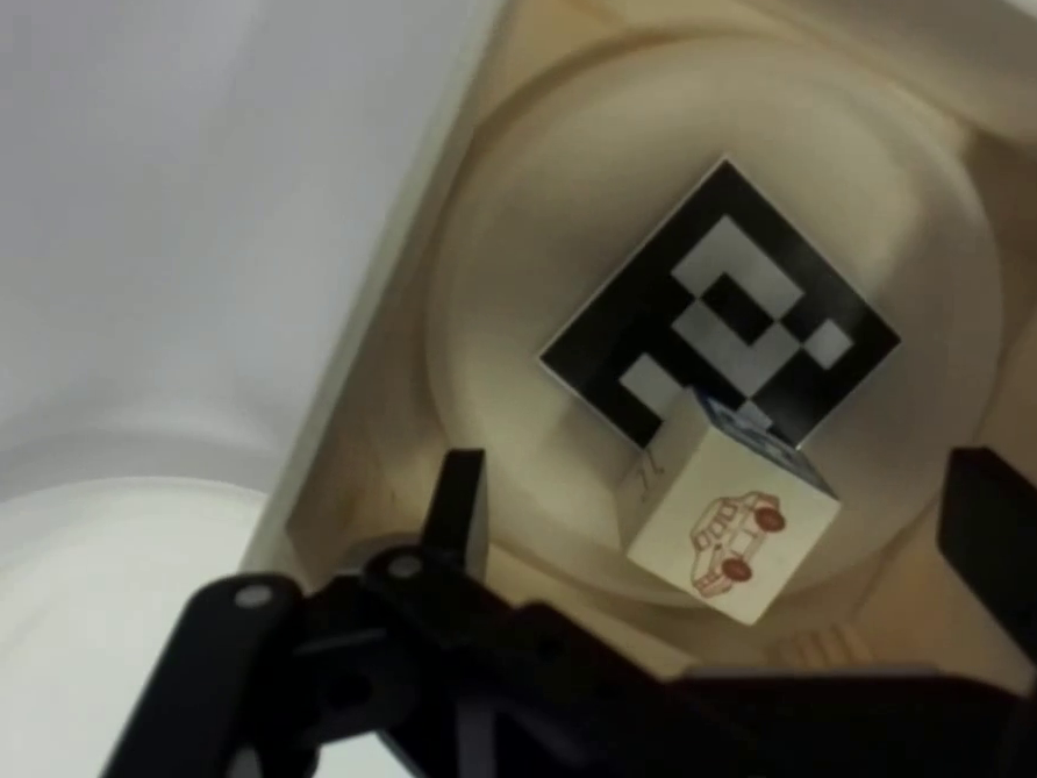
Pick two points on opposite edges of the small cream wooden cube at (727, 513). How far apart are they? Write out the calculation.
Actual span ≈ 3.6 cm
Edge pixels: (640, 461), (803, 559)
Apparent span = √((803 - 640)² + (559 - 461)²) = 190 px
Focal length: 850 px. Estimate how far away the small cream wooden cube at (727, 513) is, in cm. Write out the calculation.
Distance = focal length × actual span / apparent span = 850 × 3.6 / 190 = 16.1 cm
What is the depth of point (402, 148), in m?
0.165
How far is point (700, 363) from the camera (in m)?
0.176
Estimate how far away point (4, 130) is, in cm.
16.0
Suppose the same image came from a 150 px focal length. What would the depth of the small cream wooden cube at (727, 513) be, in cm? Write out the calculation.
Distance = focal length × actual span / apparent span = 150 × 3.6 / 190 = 2.8 cm
